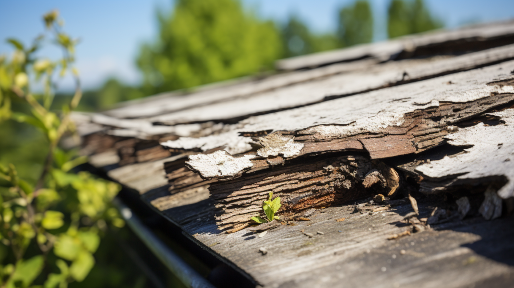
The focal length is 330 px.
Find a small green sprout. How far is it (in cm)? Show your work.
Pixel: (269, 210)
Endpoints: (259, 223), (279, 196)
Size in the image = sqrt((279 - 259)**2 + (223 - 196)**2) = 34 px
Real size ~ 3.6 cm
Depth = focal length * real size / size in the image = 330 * 3.6 / 34 = 34.9 cm
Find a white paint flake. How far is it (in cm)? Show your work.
Pixel: (219, 164)
Endpoints: (187, 164), (253, 164)
Size in the image = 253 - 187 = 66 px
Real size ~ 7.1 cm
Depth = focal length * real size / size in the image = 330 * 7.1 / 66 = 35.5 cm
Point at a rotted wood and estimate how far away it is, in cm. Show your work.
Pixel: (302, 187)
Endpoints: (215, 203), (394, 172)
Size in the image = sqrt((394 - 215)**2 + (203 - 172)**2) = 182 px
Real size ~ 20.8 cm
Depth = focal length * real size / size in the image = 330 * 20.8 / 182 = 37.7 cm
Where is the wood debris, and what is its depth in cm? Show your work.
Pixel: (491, 204)
Endpoints: (490, 220), (491, 187)
Size in the image = sqrt((491 - 490)**2 + (220 - 187)**2) = 33 px
Real size ~ 3.0 cm
Depth = focal length * real size / size in the image = 330 * 3.0 / 33 = 30.0 cm
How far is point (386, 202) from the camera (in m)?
0.37
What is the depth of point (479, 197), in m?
0.32
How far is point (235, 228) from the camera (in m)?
0.35
